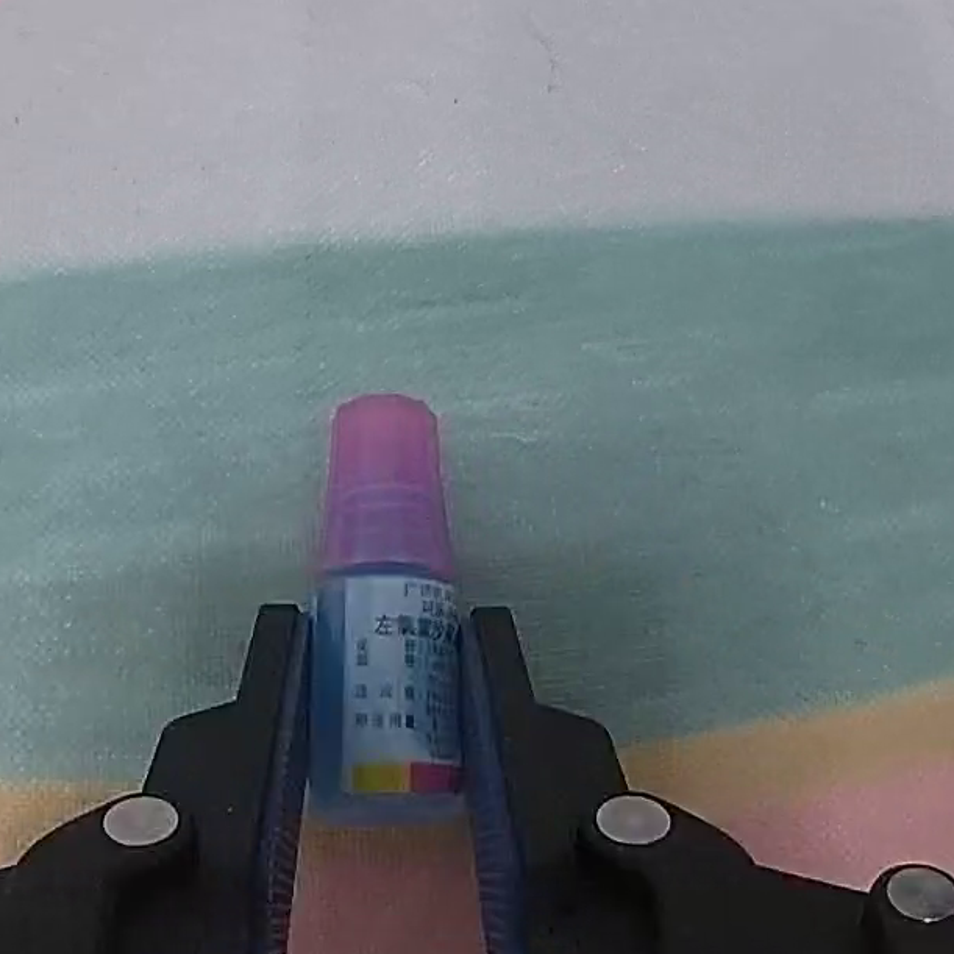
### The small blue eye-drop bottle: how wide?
1.8 cm

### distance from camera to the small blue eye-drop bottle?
11.5 cm

